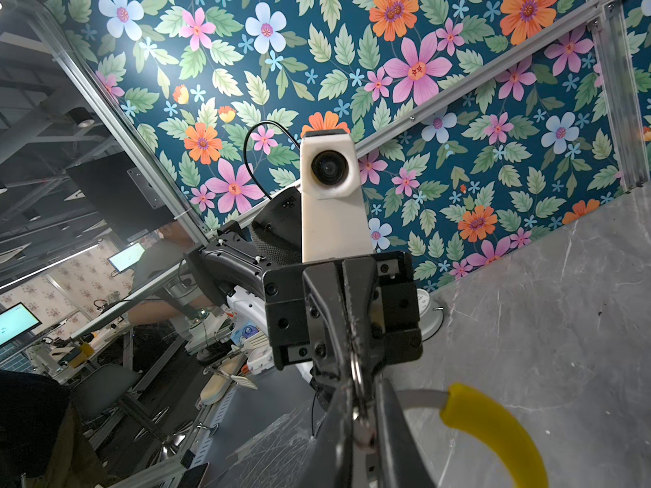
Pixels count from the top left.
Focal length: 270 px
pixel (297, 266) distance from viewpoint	17.5 cm.
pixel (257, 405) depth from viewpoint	72.4 cm.
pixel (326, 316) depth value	13.1 cm.
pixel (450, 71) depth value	57.3 cm.
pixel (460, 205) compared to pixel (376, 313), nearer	Pixel (376, 313).
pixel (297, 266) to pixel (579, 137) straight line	78.8 cm.
